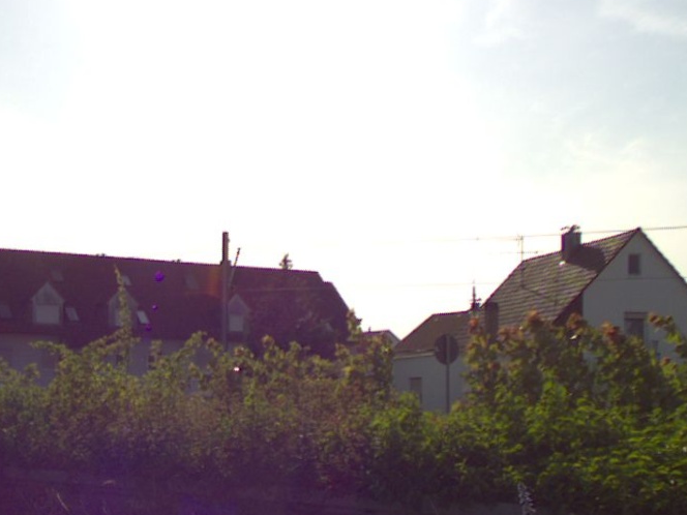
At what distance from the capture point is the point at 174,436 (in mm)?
7004

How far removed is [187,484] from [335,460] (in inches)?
43.3

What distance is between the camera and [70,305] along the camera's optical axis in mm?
63874

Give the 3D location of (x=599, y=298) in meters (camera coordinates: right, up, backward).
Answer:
(10.16, -1.73, -45.46)

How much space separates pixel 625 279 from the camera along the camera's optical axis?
45.9 meters

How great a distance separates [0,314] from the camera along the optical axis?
59902 mm

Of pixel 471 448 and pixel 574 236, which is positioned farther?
pixel 574 236

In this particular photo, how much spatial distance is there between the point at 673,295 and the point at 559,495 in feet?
139

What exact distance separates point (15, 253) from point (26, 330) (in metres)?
7.43

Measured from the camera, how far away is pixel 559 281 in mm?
48423

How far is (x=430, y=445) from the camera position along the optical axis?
6.27m

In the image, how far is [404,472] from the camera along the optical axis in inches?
243

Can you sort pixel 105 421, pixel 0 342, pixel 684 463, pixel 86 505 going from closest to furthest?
pixel 684 463 → pixel 86 505 → pixel 105 421 → pixel 0 342

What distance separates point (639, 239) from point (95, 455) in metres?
41.0

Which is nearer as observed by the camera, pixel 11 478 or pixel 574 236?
pixel 11 478

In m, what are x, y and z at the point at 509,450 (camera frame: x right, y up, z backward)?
(0.96, -1.12, -6.40)

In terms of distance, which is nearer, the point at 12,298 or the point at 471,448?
the point at 471,448

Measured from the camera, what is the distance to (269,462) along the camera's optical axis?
6629 mm

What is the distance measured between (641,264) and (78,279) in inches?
1399

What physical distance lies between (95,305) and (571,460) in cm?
6089

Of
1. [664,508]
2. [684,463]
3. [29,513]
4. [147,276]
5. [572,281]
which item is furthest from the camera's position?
[147,276]

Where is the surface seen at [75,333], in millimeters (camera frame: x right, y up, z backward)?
(-16410, -4416, -61863)

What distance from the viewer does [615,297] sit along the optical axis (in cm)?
4562
